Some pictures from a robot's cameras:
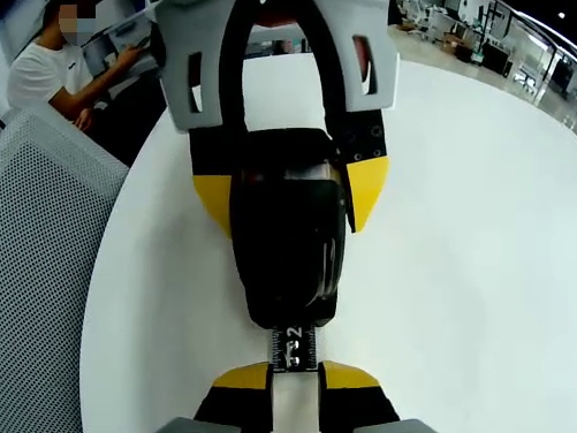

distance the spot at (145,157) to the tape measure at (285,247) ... 238 millimetres
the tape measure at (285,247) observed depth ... 85 millimetres
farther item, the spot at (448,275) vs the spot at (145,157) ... the spot at (145,157)
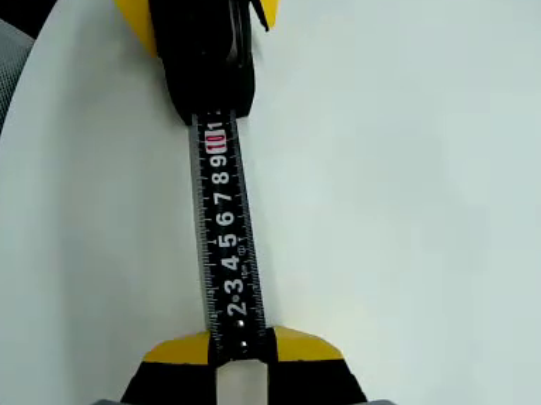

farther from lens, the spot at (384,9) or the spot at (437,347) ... the spot at (384,9)
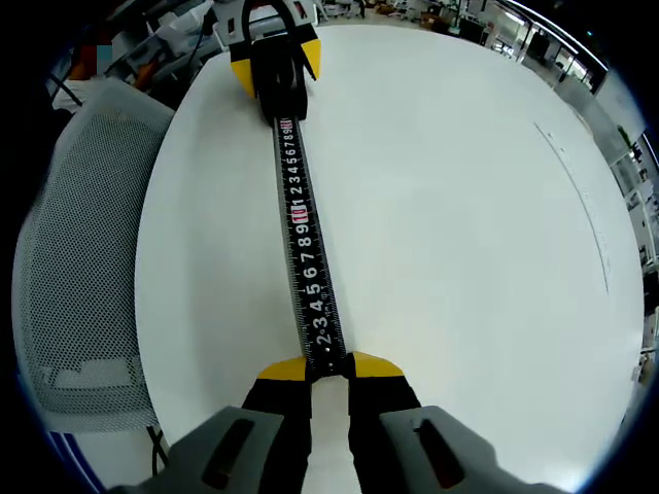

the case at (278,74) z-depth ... 140 millimetres
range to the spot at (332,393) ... 119 millimetres
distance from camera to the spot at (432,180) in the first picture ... 189 millimetres
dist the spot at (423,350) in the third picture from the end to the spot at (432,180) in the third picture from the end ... 144 millimetres
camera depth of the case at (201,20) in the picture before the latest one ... 111 millimetres
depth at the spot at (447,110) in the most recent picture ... 187 millimetres
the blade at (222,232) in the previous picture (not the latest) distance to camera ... 130 millimetres
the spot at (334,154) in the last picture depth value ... 170 millimetres
